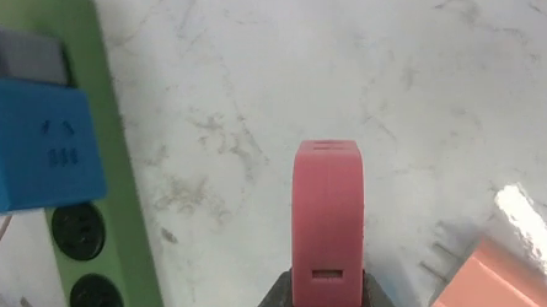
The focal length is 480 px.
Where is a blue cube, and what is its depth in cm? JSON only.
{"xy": [21, 149], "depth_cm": 21.4}
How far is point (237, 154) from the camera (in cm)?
27.2
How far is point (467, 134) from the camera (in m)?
0.240
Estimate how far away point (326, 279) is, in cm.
11.2
